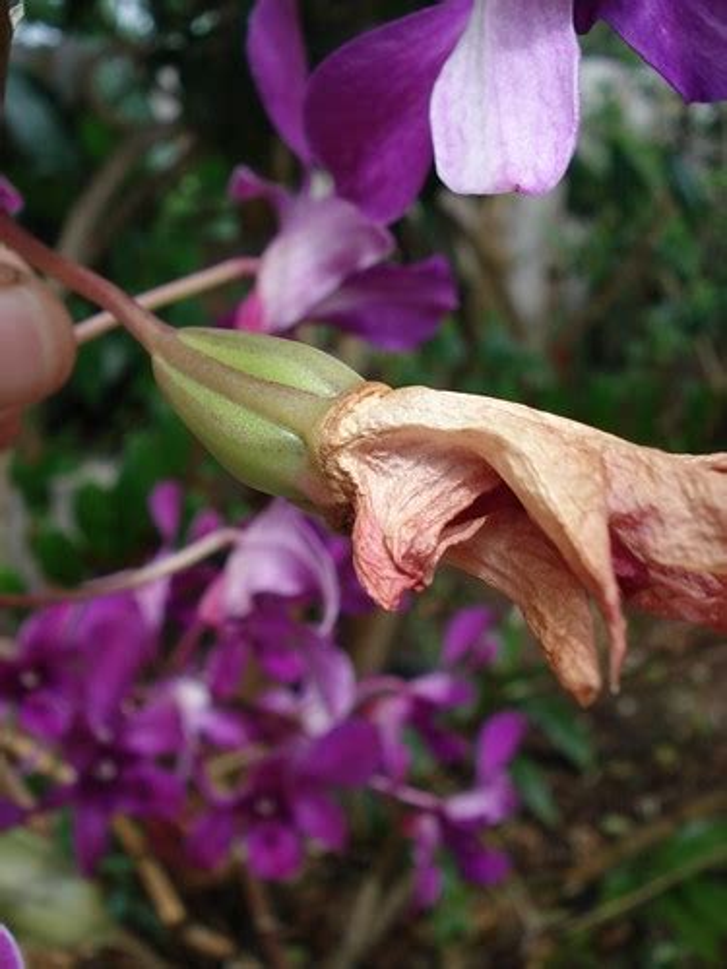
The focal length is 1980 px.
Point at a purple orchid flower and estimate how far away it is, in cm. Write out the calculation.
Position in the image: (470, 814)
Opposite edges: (425, 906), (518, 714)
Size in pixels = √((518 − 425)² + (906 − 714)²) = 213 px
Physical size ≈ 5.7 cm
Depth = focal length × physical size / size in pixels = 1980 × 5.7 / 213 = 53.0 cm
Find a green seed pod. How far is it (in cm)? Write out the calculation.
Position in the image: (252, 402)
Opposite edges: (161, 338), (316, 481)
Size in pixels = √((316 − 161)² + (481 − 338)²) = 211 px
Physical size ≈ 2.4 cm
Depth = focal length × physical size / size in pixels = 1980 × 2.4 / 211 = 22.5 cm
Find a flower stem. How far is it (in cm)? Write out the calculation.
Position in the image: (171, 293)
Opposite edges: (76, 334), (258, 260)
Size in pixels = √((258 − 76)² + (334 − 260)²) = 196 px
Physical size ≈ 2.9 cm
Depth = focal length × physical size / size in pixels = 1980 × 2.9 / 196 = 29.3 cm
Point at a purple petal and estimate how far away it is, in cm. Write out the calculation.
Position in the image: (392, 303)
Opposite edges: (315, 318), (456, 291)
Size in pixels = √((456 − 315)² + (318 − 291)²) = 144 px
Physical size ≈ 2.3 cm
Depth = focal length × physical size / size in pixels = 1980 × 2.3 / 144 = 31.6 cm
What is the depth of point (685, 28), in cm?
23.8
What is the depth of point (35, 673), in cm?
43.0
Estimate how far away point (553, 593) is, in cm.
21.6
